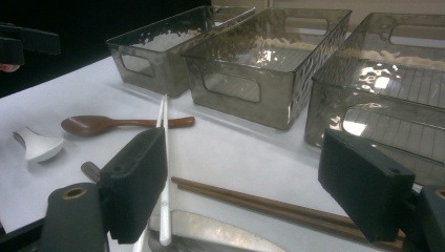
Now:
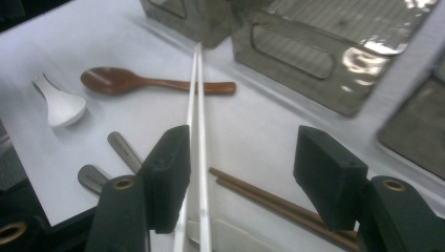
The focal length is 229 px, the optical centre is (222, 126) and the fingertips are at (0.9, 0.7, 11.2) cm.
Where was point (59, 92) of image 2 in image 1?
[38, 136]
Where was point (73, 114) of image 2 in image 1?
[49, 149]
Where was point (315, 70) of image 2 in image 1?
[251, 97]
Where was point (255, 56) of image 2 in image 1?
[208, 96]
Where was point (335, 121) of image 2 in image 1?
[273, 134]
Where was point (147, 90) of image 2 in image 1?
[120, 130]
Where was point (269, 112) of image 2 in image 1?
[222, 135]
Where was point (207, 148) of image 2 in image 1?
[170, 164]
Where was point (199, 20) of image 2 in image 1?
[164, 76]
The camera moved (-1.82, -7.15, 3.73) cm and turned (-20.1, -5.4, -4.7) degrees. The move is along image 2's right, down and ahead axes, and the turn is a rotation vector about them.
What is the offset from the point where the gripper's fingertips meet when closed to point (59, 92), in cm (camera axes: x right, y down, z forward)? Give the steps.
In image 1: (38, 136)
Lens distortion: small
Corrected for the turn = (38, 136) rotated by (20.1, 5.4, 4.7) degrees = (65, 41)
Shift in y = 41 - 92 = -51 px
Pixels from centre = 41 - 126 = -85 px
Depth = (focal length * move down - pixels from centre * move ahead) / shift = (229 * (-7.15) - (-85) * 3.73) / (-51) = (-1637.35 - (-317.05)) / (-51) = -1320.3 / (-51) = 25.9 cm
Right of the camera: about -18.6 cm
Down from the camera: about -3.8 cm
Offset = (right, down, depth) - fingertips = (-18.6, -3.8, 25.9) - (0.9, 0.7, 11.2) = (-19.5, -4.5, 14.7) cm
Would closing now pinch that exact spot? no
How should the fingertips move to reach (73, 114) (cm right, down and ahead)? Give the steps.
In image 1: (49, 149)
Lens distortion: small
Corrected for the turn = (49, 149) rotated by (20.1, 5.4, 4.7) degrees = (77, 55)
Shift in y = 55 - 114 = -59 px
Pixels from centre = 55 - 126 = -71 px
Depth = (focal length * move down - pixels from centre * move ahead) / shift = (229 * (-7.15) - (-71) * 3.73) / (-59) = (-1637.35 - (-264.83)) / (-59) = -1372.52 / (-59) = 23.3 cm
Right of the camera = (x - centre x) * depth / focal length = (73 - 222) * 23.3 / 229 = -15.2 cm
Down from the camera = (y - centre y) * depth / focal length = (114 - 126) * 23.3 / 229 = -1.2 cm
Offset = (right, down, depth) - fingertips = (-15.2, -1.2, 23.3) - (0.9, 0.7, 11.2) = (-16.1, -1.9, 12.1) cm
Would closing now pinch that exact spot? no
